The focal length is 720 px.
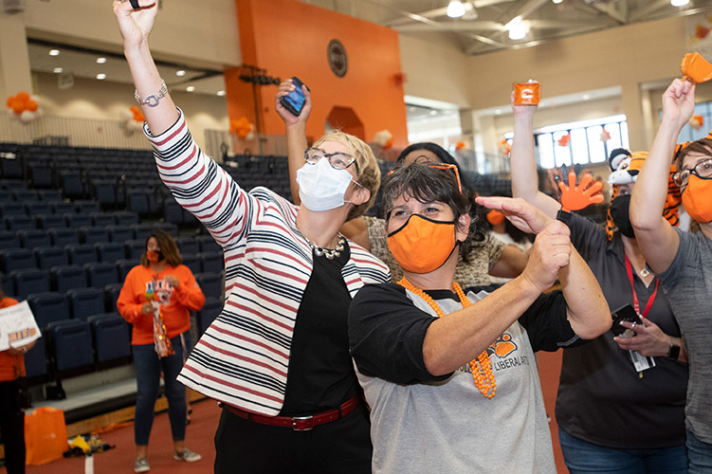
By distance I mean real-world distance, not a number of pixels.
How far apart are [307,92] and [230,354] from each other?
42.4 inches

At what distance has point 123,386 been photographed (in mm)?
7870

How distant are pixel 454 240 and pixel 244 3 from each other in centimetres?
2094

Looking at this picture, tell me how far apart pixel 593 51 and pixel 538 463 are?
1145 inches

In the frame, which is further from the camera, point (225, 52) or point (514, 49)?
point (514, 49)

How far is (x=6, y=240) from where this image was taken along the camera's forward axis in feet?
30.5

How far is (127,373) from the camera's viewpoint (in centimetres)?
825

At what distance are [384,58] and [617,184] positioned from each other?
24.0m

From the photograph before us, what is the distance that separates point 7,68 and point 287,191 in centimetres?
664

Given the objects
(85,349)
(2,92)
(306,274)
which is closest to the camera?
(306,274)

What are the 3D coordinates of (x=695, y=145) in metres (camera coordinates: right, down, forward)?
(1.02, -0.28, 2.11)

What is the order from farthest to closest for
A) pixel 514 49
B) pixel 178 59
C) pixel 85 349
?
pixel 514 49 > pixel 178 59 > pixel 85 349

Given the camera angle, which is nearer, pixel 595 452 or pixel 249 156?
pixel 595 452

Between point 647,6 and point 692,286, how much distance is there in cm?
2877

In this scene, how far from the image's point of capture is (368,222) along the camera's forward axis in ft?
8.84

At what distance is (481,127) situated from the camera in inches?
1261

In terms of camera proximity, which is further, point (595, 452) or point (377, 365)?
point (595, 452)

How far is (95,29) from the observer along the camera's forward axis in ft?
59.0

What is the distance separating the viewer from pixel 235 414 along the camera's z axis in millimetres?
2083

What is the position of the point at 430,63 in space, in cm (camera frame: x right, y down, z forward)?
(299, -685, 2874)

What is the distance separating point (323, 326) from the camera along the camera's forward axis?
78.8 inches

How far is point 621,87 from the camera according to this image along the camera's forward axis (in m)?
27.5

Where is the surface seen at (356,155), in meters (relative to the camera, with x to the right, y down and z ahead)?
(0.00, -0.24, 2.14)
